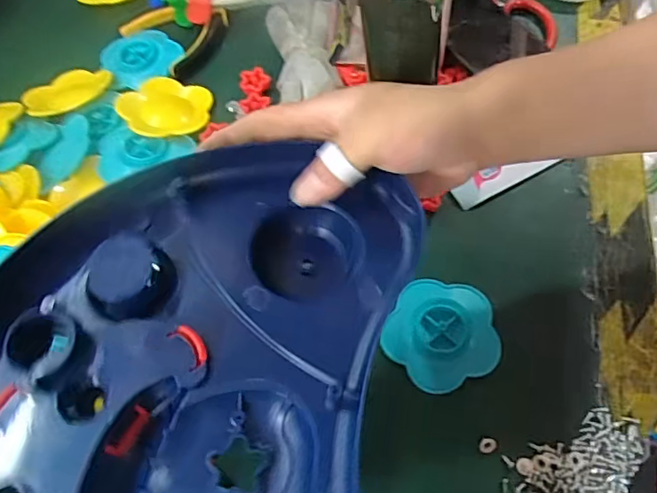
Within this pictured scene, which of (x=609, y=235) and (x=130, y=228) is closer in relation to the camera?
(x=130, y=228)

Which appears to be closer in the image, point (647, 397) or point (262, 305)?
point (262, 305)

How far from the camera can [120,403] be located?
24.0 centimetres

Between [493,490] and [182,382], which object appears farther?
[493,490]

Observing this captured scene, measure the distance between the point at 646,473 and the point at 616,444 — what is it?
26mm

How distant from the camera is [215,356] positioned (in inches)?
9.93

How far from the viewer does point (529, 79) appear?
273 millimetres

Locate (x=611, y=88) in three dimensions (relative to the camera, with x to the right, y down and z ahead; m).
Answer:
(0.142, -0.080, 0.274)

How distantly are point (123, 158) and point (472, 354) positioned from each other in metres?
0.316

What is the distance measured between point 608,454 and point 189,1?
0.511 m

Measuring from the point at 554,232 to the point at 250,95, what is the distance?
10.96 inches

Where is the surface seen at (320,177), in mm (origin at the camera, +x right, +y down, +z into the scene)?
(-4, -34, 265)

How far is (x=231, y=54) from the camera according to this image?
506mm

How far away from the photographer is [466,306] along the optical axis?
0.384 m

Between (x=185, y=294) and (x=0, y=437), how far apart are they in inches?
3.85

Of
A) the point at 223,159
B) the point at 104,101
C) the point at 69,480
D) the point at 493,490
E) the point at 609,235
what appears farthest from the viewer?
the point at 104,101

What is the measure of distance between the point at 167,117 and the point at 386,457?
1.110ft

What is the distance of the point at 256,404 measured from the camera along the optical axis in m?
0.248

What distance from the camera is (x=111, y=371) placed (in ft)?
0.805

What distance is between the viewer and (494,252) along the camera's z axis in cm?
40.8

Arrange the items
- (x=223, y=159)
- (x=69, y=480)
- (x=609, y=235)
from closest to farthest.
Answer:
(x=69, y=480) < (x=223, y=159) < (x=609, y=235)

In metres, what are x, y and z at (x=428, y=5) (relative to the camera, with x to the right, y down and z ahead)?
(0.047, -0.114, 0.258)

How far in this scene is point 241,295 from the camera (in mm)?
265
